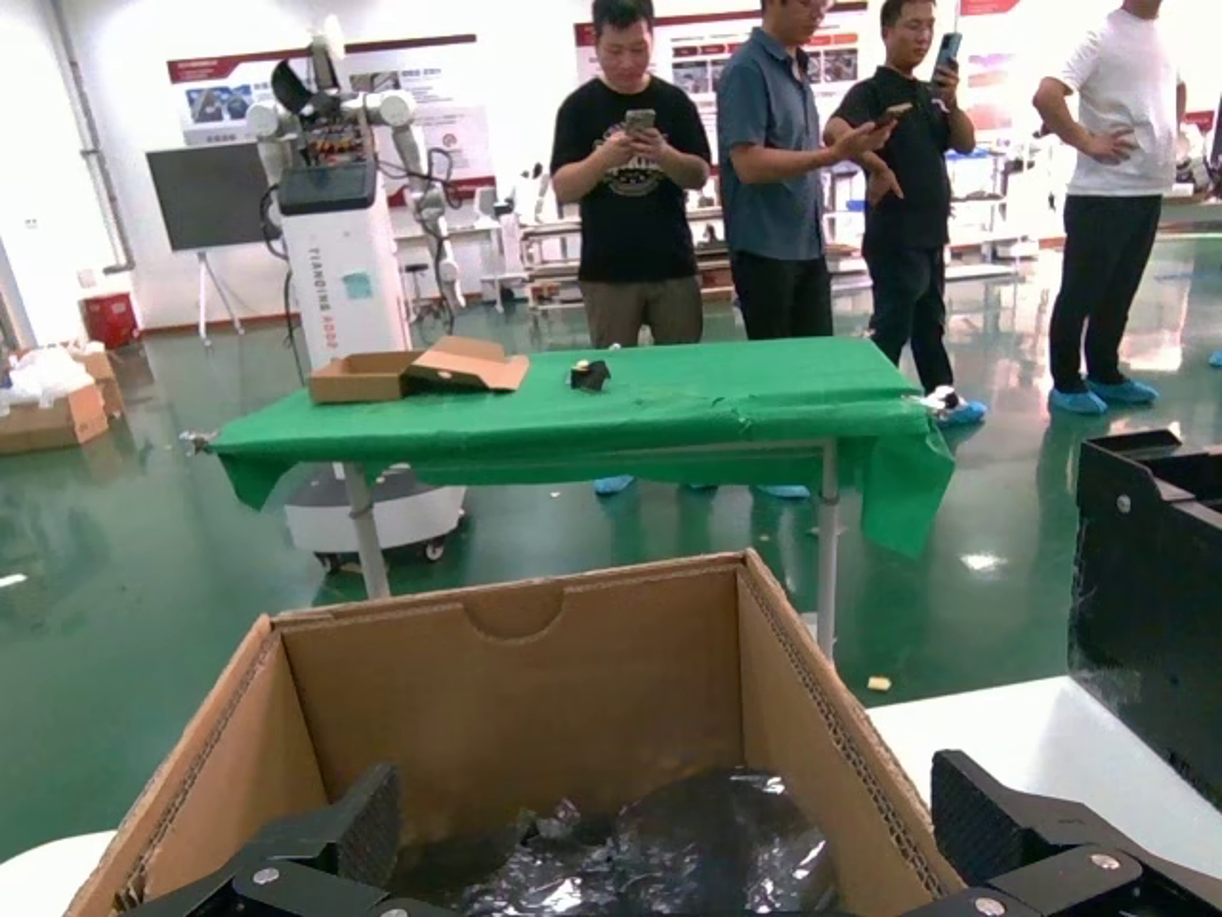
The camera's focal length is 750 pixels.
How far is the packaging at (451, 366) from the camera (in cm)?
148.3
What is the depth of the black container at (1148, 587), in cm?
44.1
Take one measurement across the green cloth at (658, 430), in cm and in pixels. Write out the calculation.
Actual size: about 118.6 cm
Edges: (275, 403), (945, 451)
Size in the image = sqrt((945 - 275)^2 + (451 - 403)^2) = 672 px
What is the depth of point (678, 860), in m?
0.307
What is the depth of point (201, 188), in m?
5.426
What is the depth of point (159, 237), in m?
5.642
